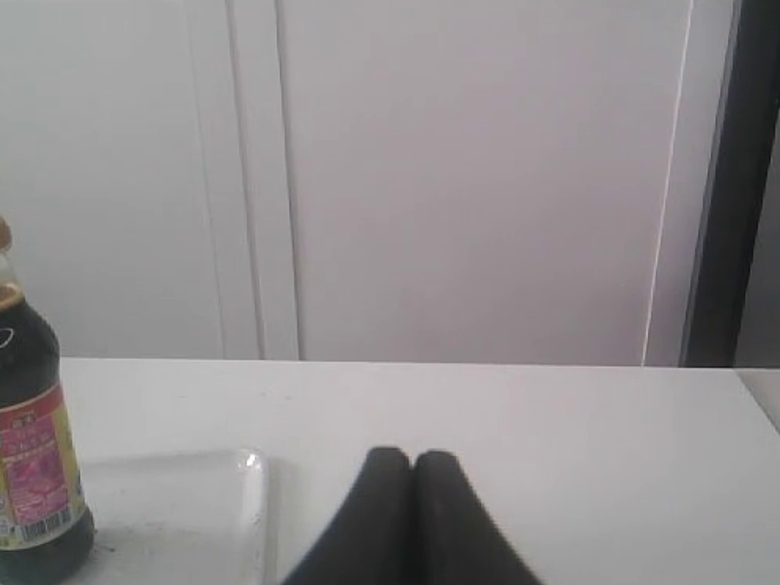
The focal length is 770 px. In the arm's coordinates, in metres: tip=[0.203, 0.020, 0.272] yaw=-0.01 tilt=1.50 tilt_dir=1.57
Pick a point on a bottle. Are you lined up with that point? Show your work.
Bottle: pixel (3, 428)
Going straight down, the gripper lands: below the image
Error right in the image ≈ -0.232 m
Error up in the image ≈ 0.268 m
Image right, in the arm's axes = (cos(yaw), sin(yaw)) = (cos(-0.01), sin(-0.01)) = (1.000, -0.010)
Image up, in the arm's axes = (-sin(yaw), cos(yaw)) = (0.010, 1.000)
Move = error right * image right + error up * image up = -0.232 * (1.000, -0.010) + 0.268 * (0.010, 1.000) = (-0.229, 0.270) m
Goal = tip + move = (0.203, 0.020) + (-0.229, 0.270) = (-0.026, 0.290) m
Distance to move = sqrt((-0.229)^2 + 0.270^2) = 0.354 m
Lined up (within 0.02 m)? 0.354 >= 0.02, so no
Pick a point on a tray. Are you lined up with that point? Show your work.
Tray: pixel (178, 571)
Going straight down, the gripper lands: below the image
Error right in the image ≈ -0.162 m
Error up in the image ≈ 0.283 m
Image right, in the arm's axes = (cos(yaw), sin(yaw)) = (cos(-0.01), sin(-0.01)) = (1.000, -0.010)
Image up, in the arm's axes = (-sin(yaw), cos(yaw)) = (0.010, 1.000)
Move = error right * image right + error up * image up = -0.162 * (1.000, -0.010) + 0.283 * (0.010, 1.000) = (-0.159, 0.285) m
Goal = tip + move = (0.203, 0.020) + (-0.159, 0.285) = (0.044, 0.305) m
Distance to move = sqrt((-0.159)^2 + 0.285^2) = 0.326 m
Lined up (within 0.02 m)? 0.326 >= 0.02, so no
